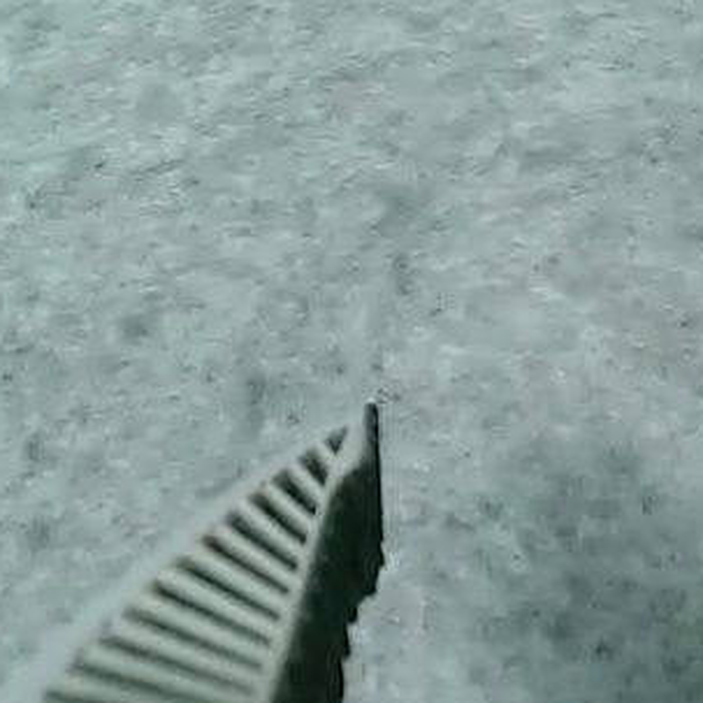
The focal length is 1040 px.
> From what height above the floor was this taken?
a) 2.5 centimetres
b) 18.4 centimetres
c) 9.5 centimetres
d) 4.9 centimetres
b
